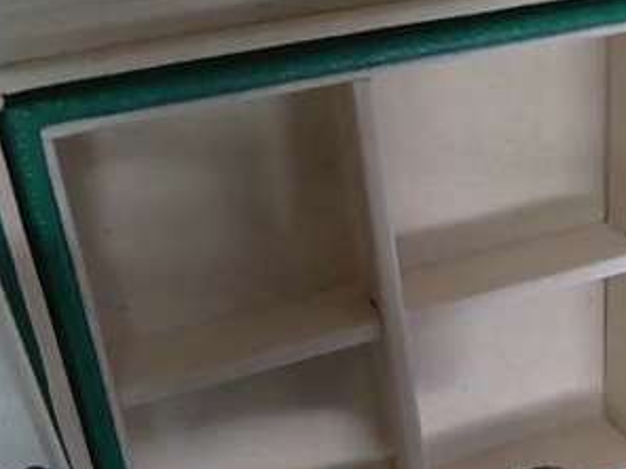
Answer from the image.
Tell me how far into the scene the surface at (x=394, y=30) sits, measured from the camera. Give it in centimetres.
About 12.6 centimetres.

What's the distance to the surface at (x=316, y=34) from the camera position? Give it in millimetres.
About 120 millimetres.

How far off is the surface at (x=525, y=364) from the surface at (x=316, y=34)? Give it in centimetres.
About 8.0 centimetres.

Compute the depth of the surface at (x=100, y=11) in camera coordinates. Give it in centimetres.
About 11.3 centimetres.

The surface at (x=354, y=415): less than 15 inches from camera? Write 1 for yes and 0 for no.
1

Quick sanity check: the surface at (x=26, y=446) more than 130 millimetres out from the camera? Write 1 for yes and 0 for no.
1

